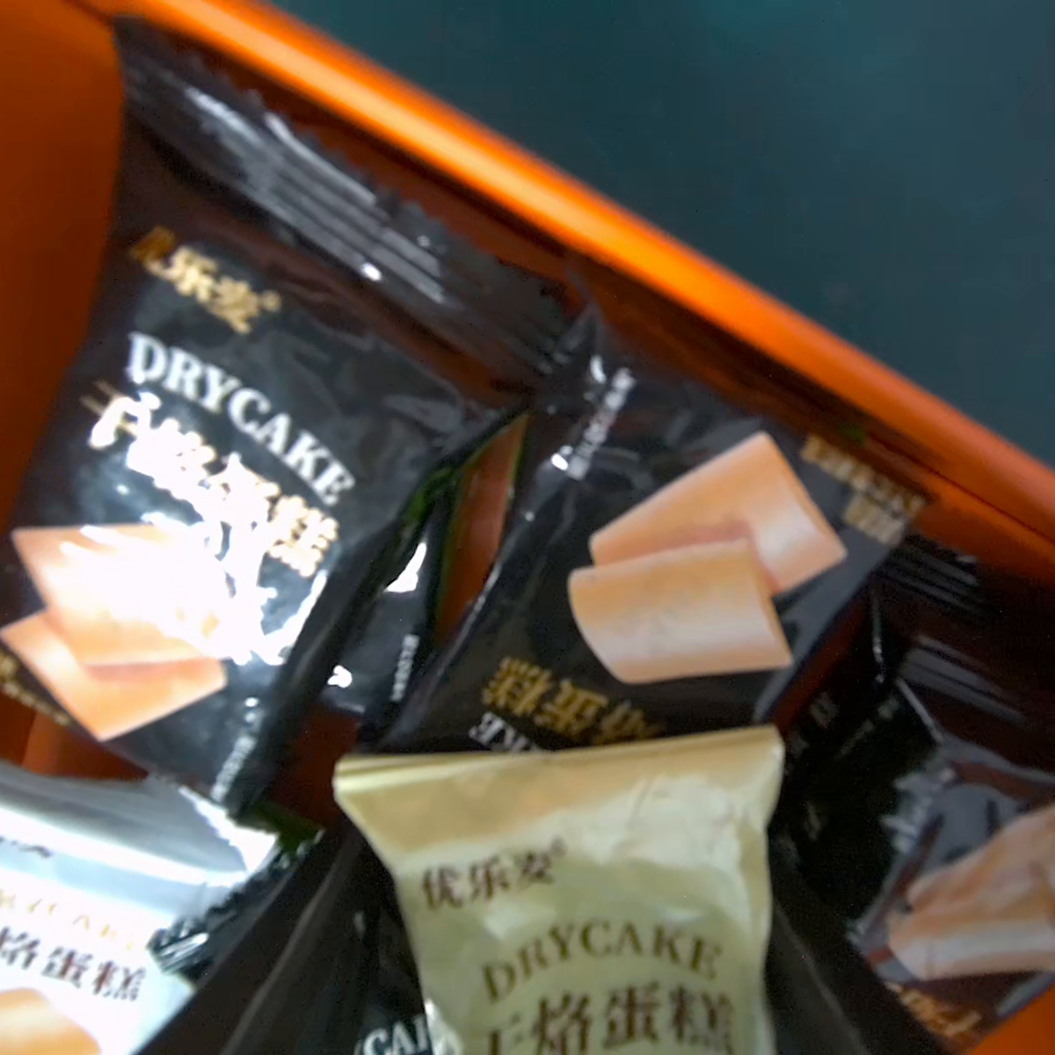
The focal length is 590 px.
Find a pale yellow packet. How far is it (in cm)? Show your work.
Pixel: (578, 869)
Endpoints: (397, 890), (768, 890)
Size in pixels = 768 − 397 = 371 px
Physical size ≈ 4.1 cm
Depth = focal length × physical size ÷ size in pixels = 590 × 4.1 ÷ 371 = 6.5 cm
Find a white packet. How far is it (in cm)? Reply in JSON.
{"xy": [39, 869], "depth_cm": 8.5}
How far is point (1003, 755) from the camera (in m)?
0.075
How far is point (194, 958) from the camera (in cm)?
8.8
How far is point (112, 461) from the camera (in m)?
0.067
